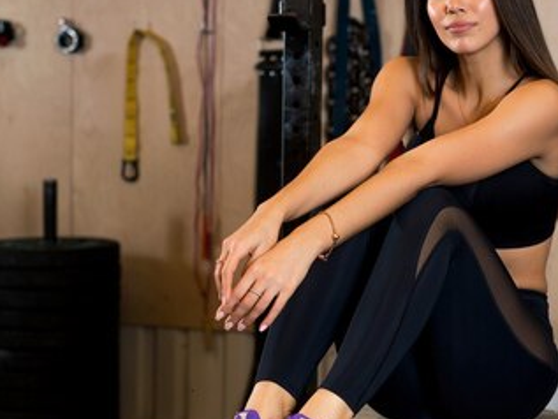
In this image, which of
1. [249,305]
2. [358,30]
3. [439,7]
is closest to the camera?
[249,305]

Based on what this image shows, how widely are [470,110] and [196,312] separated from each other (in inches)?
102

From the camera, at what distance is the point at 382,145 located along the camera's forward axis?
9.69ft

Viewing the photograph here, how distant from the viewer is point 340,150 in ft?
9.38

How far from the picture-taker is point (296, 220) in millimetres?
2909

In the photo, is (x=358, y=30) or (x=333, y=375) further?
(x=358, y=30)

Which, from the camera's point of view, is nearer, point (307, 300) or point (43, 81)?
point (307, 300)

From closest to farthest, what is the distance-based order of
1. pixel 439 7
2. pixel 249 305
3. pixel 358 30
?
pixel 249 305
pixel 439 7
pixel 358 30

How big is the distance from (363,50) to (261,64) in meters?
0.40

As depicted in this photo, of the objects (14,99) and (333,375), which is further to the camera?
(14,99)

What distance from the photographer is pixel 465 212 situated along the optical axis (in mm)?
2651

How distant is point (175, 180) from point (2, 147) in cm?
75

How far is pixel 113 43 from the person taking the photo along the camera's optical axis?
5.46m

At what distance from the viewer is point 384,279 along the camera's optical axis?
2.52 meters

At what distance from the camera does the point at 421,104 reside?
3088 mm

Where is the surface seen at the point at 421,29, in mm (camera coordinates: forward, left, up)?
(3037, -314, 398)

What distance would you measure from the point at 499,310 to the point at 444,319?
120mm

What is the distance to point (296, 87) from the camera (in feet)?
10.4

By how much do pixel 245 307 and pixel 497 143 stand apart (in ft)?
2.17

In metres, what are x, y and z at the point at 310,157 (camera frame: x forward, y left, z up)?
(3.18, -0.07, 0.12)

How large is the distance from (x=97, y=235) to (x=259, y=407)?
308cm

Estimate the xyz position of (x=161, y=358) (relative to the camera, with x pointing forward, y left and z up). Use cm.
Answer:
(550, 46, -59)

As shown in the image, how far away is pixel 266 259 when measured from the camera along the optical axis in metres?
2.47
